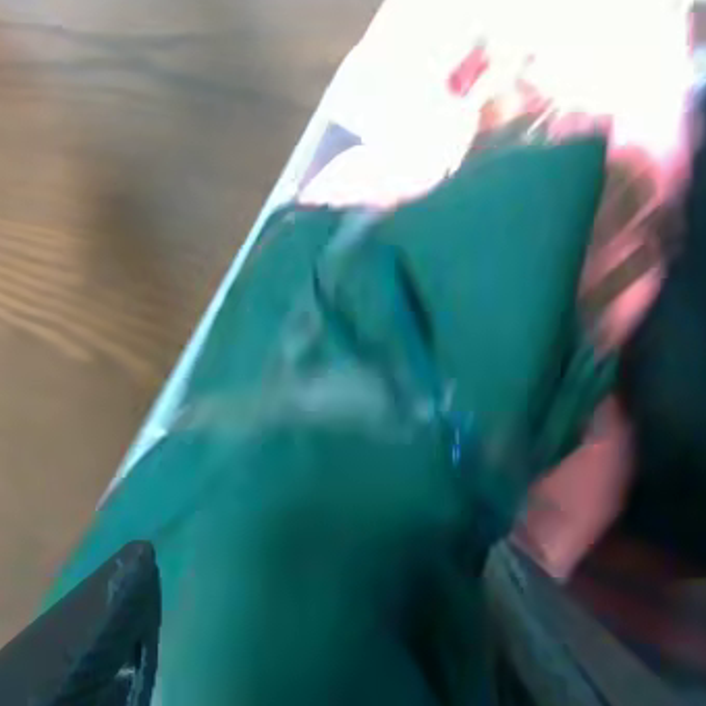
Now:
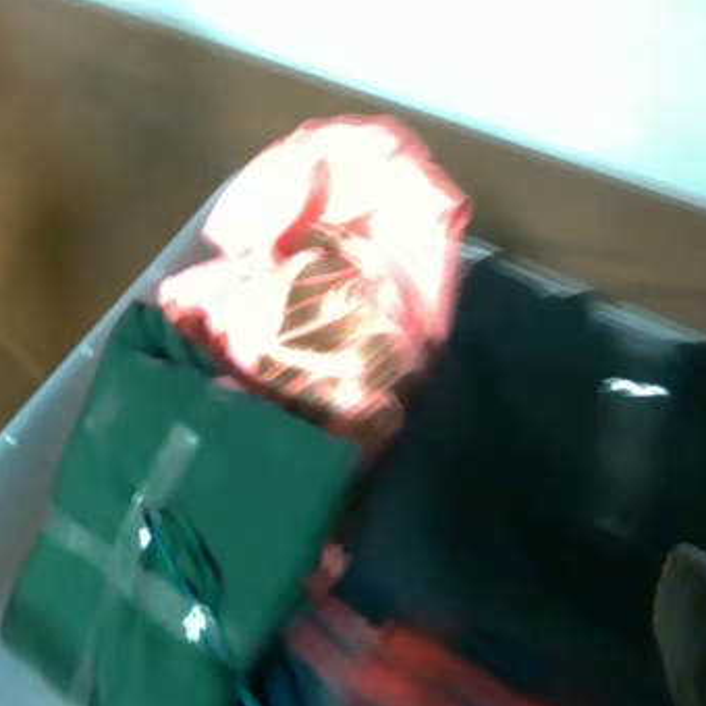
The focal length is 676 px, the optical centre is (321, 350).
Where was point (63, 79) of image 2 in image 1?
[89, 56]
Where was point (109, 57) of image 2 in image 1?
[131, 19]
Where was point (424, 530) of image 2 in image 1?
out of view
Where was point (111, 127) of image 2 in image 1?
[154, 90]
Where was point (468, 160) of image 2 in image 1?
hidden
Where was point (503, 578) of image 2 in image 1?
out of view
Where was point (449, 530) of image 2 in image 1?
out of view
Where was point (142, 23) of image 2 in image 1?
out of view
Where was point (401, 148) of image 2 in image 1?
out of view
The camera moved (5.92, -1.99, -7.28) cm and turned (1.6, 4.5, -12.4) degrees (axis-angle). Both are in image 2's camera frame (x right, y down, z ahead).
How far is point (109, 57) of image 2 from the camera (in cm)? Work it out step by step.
Match in image 1: (131, 19)
Lens distortion: small
With the camera's turn undone = (131, 19) rotated by (-1.6, -4.5, 12.4) degrees = (151, -4)
Shift in y = -4 - 57 = -61 px
Pixels from centre = -4 - 350 = -354 px
Depth = (focal length * move down - pixels from centre * move ahead) / shift = (676 * (-1.99) - (-354) * (-7.28)) / (-61) = (-1345.24 - 2577.12) / (-61) = -3922.36 / (-61) = 64.3 cm
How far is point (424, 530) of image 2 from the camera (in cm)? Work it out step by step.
Match in image 1: out of view, so can't triangulate
Estimated depth ≈ 26.3 cm
